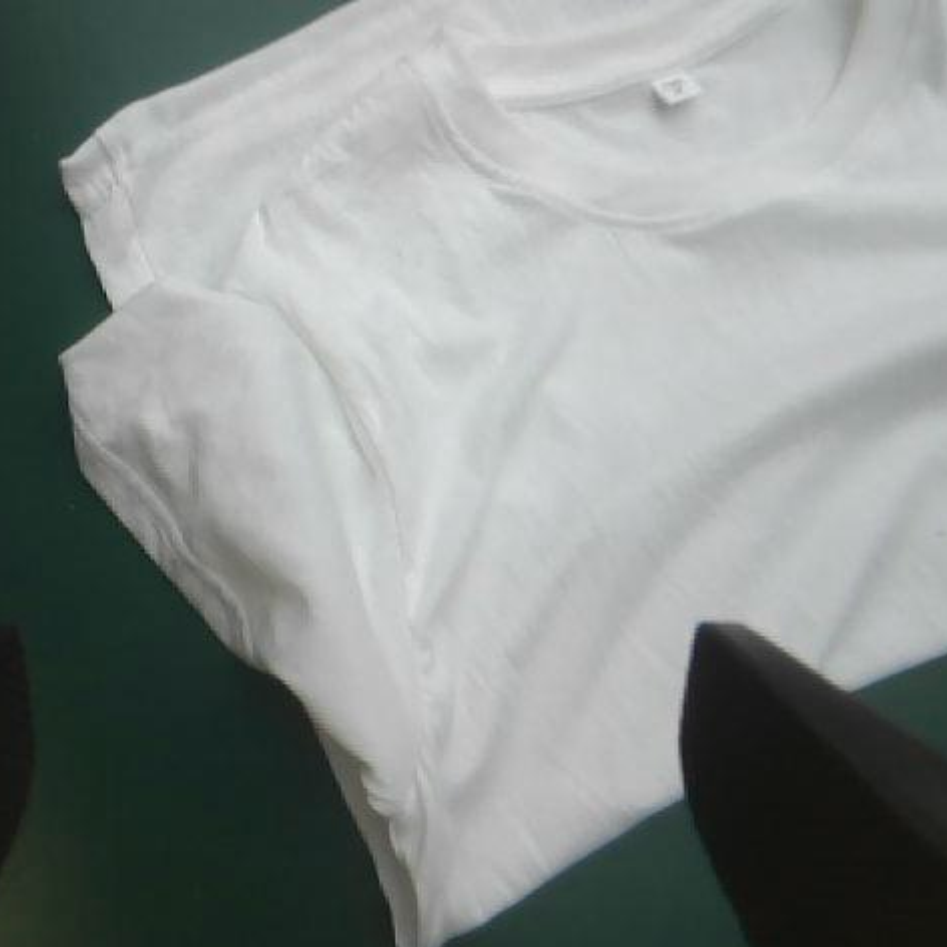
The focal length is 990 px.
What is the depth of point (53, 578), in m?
0.345
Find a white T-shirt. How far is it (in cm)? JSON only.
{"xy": [574, 370], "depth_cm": 35.8}
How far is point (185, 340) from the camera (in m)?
0.339
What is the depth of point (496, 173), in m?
0.374
